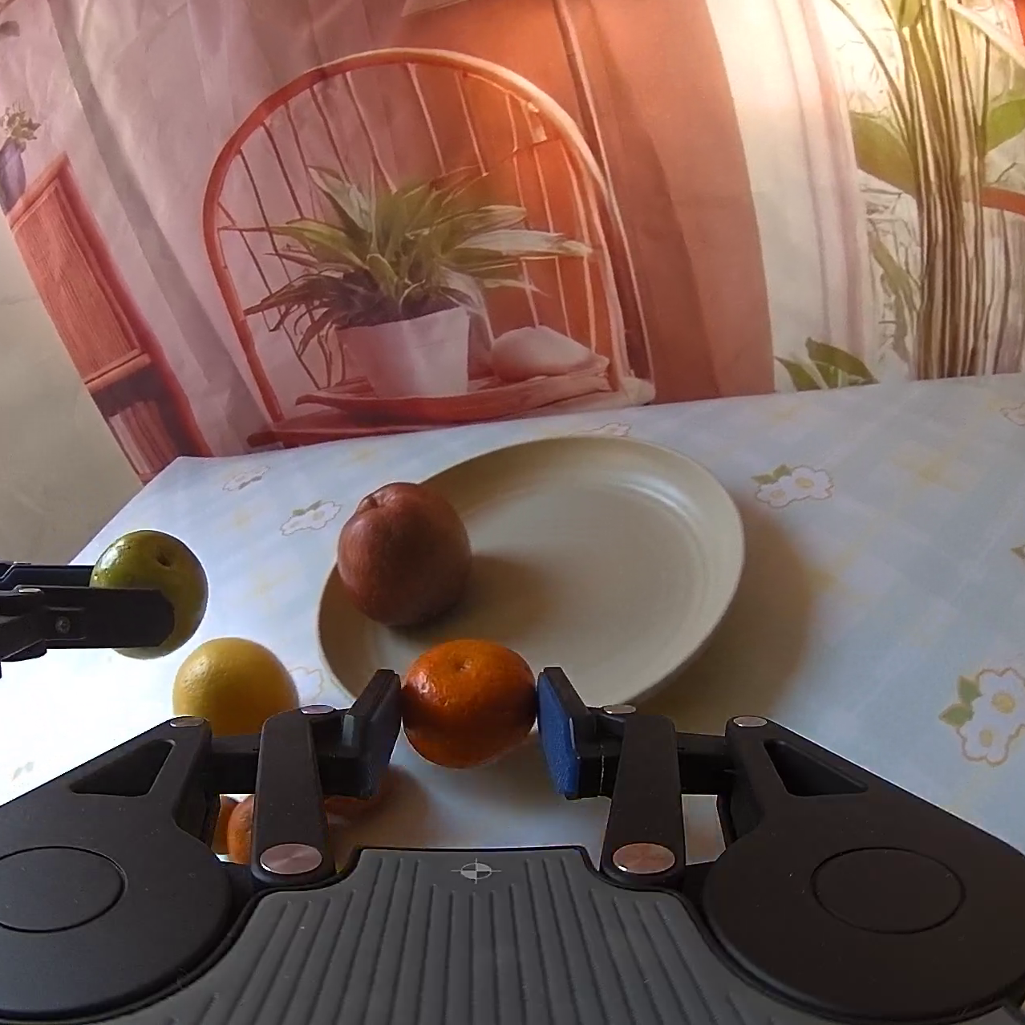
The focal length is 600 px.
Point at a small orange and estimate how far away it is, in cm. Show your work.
Pixel: (467, 693)
Opposite edges: (467, 639), (471, 766)
Size in the image = sqrt((471 - 467)^2 + (766 - 639)^2) = 127 px
True size ≈ 3.1 cm
Depth = focal length * true size / size in the image = 600 * 3.1 / 127 = 14.6 cm
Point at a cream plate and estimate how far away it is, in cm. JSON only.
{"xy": [609, 548], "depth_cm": 28.2}
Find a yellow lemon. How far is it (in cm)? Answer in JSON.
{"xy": [231, 682], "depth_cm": 22.1}
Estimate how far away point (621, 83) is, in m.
0.335
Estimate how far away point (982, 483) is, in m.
0.231
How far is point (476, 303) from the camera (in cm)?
49.3
